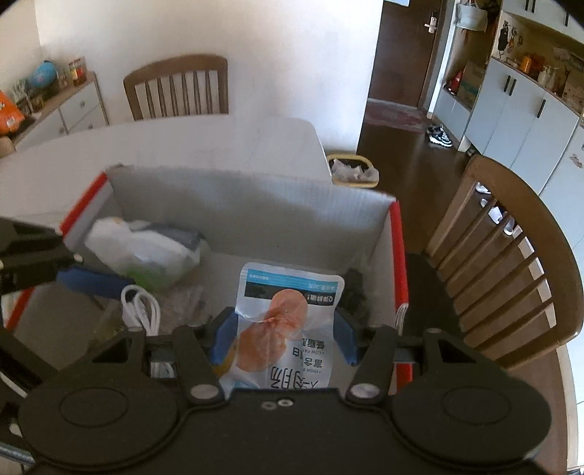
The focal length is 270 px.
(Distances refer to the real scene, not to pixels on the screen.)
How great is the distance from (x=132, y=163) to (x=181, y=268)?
33.7cm

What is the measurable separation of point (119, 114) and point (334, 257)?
137.3cm

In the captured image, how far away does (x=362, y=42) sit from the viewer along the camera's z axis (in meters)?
0.840

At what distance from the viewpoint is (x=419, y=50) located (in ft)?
6.354

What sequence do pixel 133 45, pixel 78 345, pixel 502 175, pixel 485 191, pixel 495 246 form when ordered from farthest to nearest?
1. pixel 485 191
2. pixel 495 246
3. pixel 133 45
4. pixel 502 175
5. pixel 78 345

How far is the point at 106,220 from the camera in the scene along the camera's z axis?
0.586 ft

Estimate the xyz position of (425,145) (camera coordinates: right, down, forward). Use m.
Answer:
(1.191, -0.899, 2.003)

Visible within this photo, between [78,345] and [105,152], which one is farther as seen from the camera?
[105,152]

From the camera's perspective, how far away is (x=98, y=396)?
43 millimetres

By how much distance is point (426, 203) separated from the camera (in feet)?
5.051

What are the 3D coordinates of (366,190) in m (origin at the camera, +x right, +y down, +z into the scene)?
(0.062, -0.046, 0.202)

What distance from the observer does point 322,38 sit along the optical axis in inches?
33.07

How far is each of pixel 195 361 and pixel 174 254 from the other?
5.15 inches

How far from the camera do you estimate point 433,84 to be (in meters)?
2.114

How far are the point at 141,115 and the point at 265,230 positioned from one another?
3.646 feet

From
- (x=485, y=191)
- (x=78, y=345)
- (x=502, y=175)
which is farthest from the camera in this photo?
(x=485, y=191)

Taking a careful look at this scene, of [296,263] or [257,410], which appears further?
[296,263]

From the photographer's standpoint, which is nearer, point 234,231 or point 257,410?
point 257,410

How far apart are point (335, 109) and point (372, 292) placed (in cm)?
111.9

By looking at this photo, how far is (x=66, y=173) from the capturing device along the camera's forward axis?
1.326 ft

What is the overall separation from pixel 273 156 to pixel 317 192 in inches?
9.27

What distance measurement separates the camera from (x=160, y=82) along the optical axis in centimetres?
90.9

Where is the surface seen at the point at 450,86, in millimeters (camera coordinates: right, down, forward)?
(1567, -1561, 1903)
